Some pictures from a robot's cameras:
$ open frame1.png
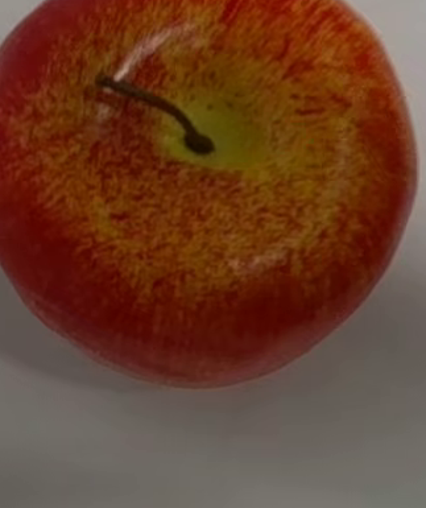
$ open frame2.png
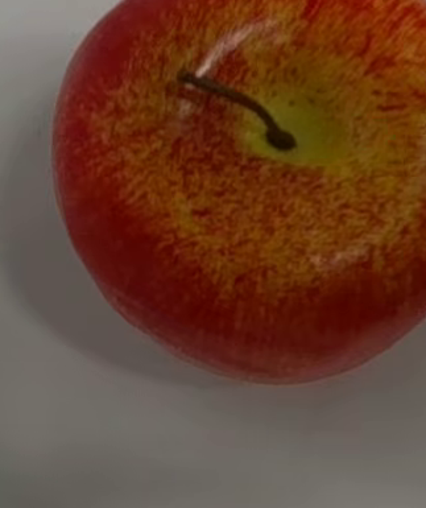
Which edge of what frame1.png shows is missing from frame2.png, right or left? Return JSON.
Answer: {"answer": "right"}
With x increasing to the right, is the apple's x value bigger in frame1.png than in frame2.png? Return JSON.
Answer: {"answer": "no"}
